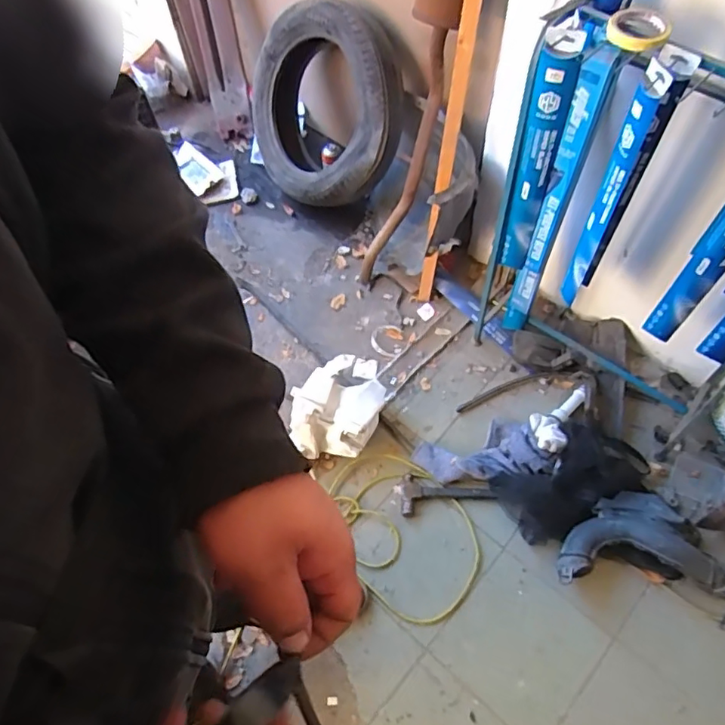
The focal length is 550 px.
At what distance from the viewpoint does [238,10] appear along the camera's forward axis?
1.95m

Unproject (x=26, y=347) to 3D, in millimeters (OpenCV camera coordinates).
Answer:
(-133, -6, 223)

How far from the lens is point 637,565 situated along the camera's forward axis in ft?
4.15

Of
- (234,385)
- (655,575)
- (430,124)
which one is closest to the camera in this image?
(234,385)

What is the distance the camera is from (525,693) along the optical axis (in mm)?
1137

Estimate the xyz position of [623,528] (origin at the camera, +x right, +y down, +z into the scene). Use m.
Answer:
(0.600, 0.382, 1.238)

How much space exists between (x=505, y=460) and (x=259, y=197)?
1.22 metres

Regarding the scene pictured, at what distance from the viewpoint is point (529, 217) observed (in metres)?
1.22

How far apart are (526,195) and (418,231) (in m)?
0.59

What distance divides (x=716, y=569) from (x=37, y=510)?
1387mm

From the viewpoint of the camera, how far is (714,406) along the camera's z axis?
1.44 m

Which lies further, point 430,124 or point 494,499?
point 430,124

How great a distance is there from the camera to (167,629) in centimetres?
32.8

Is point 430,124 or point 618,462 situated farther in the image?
point 430,124

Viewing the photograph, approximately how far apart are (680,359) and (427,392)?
0.69 meters

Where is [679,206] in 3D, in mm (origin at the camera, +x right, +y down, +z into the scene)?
(711, -347, 1247)

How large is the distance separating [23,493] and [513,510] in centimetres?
127.9

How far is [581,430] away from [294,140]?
129.0cm

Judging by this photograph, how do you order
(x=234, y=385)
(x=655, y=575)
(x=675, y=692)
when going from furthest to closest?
(x=655, y=575) → (x=675, y=692) → (x=234, y=385)

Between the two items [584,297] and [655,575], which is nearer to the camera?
[655,575]

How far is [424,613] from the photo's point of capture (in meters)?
1.24

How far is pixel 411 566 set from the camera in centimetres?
130.3

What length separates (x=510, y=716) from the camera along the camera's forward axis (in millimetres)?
1122
